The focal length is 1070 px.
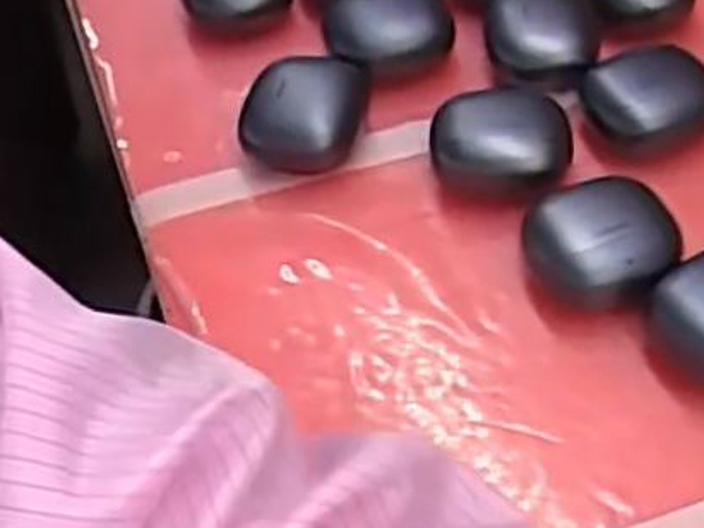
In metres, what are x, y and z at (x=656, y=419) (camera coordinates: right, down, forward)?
(0.105, 0.054, 0.360)

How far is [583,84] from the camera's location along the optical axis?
44.9cm

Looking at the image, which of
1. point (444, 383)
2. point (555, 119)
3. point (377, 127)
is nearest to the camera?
point (444, 383)

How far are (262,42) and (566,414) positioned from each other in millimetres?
245

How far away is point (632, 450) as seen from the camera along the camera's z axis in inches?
13.97

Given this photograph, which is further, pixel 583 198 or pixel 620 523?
pixel 583 198

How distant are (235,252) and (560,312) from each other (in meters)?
0.134

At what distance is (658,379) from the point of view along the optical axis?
0.368 metres

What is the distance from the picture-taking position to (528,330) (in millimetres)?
391

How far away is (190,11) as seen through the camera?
20.37 inches

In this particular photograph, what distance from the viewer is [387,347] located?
0.394 m

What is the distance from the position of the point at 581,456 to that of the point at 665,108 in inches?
6.16

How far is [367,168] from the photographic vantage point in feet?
1.506

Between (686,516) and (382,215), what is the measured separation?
0.171 m

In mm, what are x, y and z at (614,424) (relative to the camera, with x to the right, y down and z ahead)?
(90, 55, 362)

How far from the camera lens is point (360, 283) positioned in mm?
415

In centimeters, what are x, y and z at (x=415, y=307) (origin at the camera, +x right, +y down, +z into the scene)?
(2.4, 1.6, 40.5)

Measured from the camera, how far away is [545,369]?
0.381m

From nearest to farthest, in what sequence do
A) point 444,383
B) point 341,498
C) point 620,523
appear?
point 341,498, point 620,523, point 444,383

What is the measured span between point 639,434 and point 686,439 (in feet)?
0.052

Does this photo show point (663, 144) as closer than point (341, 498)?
No

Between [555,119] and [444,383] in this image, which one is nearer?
[444,383]
